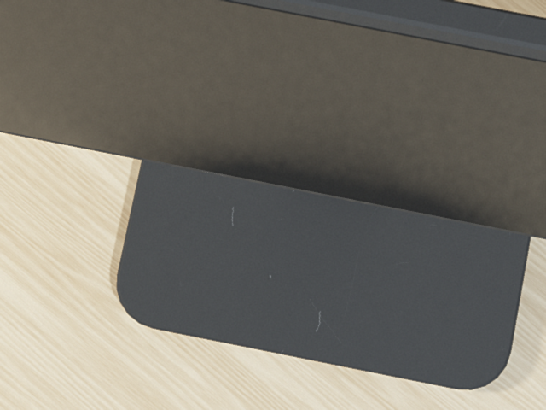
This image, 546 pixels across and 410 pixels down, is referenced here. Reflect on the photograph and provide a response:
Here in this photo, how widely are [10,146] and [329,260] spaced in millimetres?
191

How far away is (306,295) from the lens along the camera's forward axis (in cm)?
65.9

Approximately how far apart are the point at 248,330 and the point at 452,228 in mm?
125

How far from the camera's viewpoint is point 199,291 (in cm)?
65.9

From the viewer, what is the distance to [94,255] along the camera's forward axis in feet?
2.20

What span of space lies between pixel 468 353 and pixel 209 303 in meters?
0.14

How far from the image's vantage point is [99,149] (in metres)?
0.59

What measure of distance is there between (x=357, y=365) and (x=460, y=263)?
79mm

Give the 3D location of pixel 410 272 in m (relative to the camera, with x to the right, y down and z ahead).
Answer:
(0.076, 0.037, 0.660)

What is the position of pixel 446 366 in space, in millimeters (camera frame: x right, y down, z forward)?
(94, 87, 654)

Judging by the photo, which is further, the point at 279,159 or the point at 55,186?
the point at 55,186

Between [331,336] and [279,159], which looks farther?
[331,336]

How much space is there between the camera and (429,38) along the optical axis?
29.2cm

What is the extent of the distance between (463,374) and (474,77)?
36.2 cm

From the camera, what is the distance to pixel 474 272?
660 millimetres

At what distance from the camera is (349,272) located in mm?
660

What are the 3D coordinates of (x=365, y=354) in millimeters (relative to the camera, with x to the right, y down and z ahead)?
(50, 81, 655)

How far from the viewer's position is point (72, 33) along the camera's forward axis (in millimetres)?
359

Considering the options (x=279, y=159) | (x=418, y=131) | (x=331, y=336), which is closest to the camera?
(x=418, y=131)

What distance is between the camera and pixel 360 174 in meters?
0.51

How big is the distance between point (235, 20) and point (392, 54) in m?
0.04

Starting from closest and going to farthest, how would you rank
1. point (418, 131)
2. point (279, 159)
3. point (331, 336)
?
point (418, 131) → point (279, 159) → point (331, 336)

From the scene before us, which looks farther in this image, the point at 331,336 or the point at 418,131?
the point at 331,336
